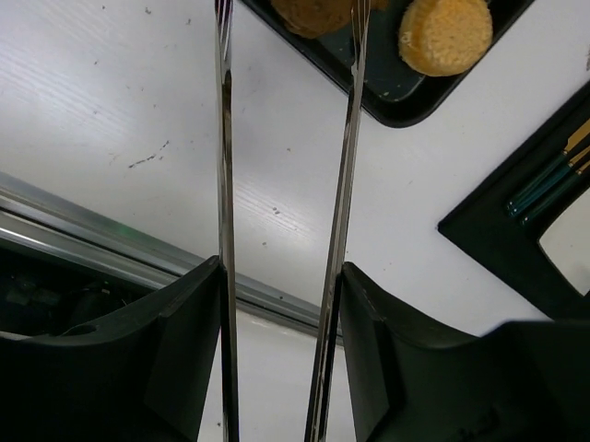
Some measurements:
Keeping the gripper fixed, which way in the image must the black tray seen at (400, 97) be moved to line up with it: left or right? Left.
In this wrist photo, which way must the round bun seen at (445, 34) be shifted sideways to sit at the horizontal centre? Left.
